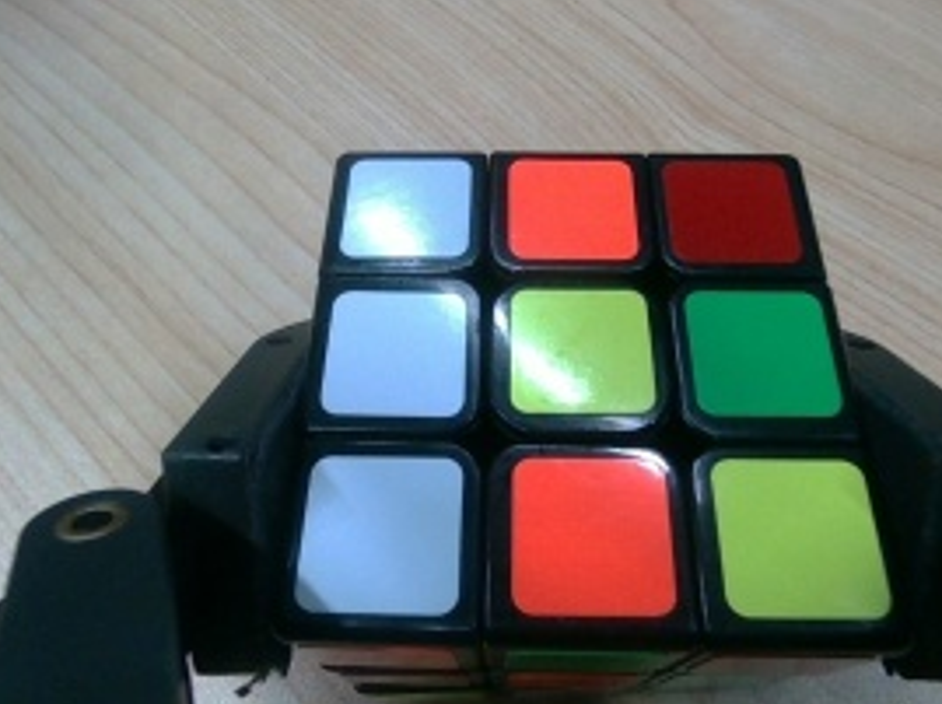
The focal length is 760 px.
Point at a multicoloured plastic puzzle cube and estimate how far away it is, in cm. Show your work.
Pixel: (590, 509)
Edge pixels: (306, 423), (856, 423)
Apparent size = 856 - 306 = 550 px
Real size ≈ 5.2 cm
Depth = focal length * real size / apparent size = 760 * 5.2 / 550 = 7.2 cm
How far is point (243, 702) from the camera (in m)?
0.113
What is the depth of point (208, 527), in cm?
6.6
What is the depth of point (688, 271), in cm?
7.7
